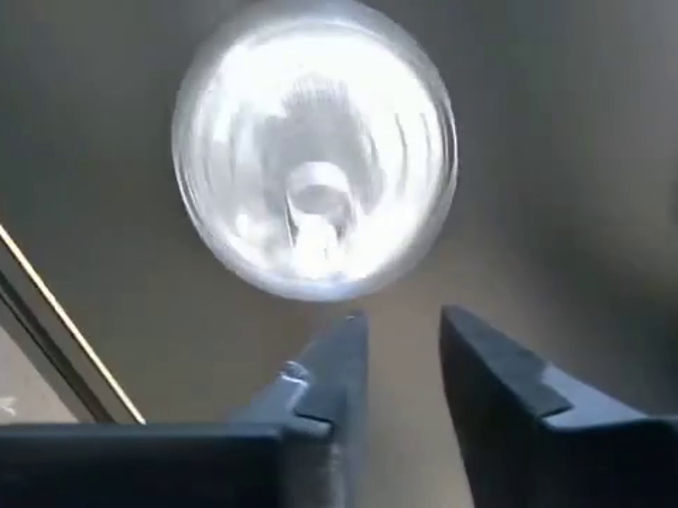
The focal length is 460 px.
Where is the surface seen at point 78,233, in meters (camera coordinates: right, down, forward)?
(-0.101, -0.008, 0.185)

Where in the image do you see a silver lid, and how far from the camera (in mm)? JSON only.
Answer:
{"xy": [315, 148], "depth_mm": 179}

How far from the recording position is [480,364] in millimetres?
76

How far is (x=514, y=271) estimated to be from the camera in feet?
0.67

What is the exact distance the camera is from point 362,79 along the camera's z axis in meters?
0.17

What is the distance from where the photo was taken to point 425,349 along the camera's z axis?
8.36 inches

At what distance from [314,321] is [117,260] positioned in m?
0.08

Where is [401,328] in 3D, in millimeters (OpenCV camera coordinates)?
(29, 34, 208)

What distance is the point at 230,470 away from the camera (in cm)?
3.6

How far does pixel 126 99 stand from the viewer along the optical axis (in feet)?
0.56

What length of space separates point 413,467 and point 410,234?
0.12 meters

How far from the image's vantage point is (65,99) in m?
0.17

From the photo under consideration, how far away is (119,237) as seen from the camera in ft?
0.61

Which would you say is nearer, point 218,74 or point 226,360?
point 218,74

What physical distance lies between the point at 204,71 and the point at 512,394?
15.6 centimetres

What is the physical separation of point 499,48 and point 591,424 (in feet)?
0.53
